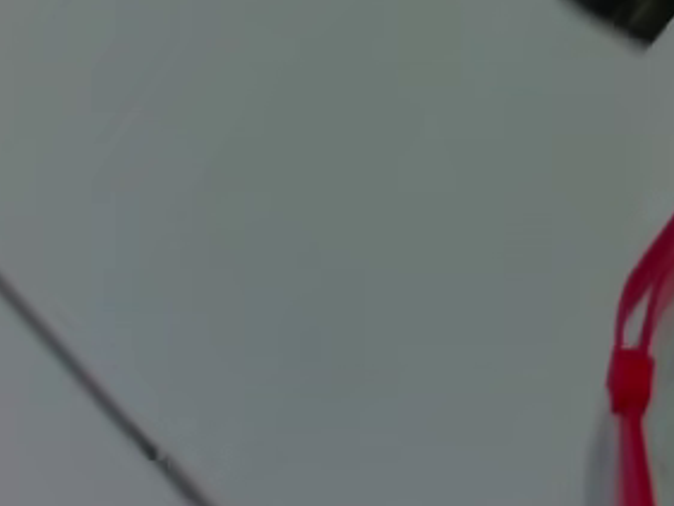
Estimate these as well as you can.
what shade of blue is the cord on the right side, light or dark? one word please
red

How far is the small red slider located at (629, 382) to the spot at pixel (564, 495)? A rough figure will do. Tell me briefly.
About 0.04 meters apart.

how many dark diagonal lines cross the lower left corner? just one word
one

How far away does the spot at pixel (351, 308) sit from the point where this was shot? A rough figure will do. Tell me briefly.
0.43 meters or so.

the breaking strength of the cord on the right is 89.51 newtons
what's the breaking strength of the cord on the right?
89.51 newtons

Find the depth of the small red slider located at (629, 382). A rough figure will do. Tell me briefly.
Approximately 0.51 meters.

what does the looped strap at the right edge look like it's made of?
fabric or woven cord

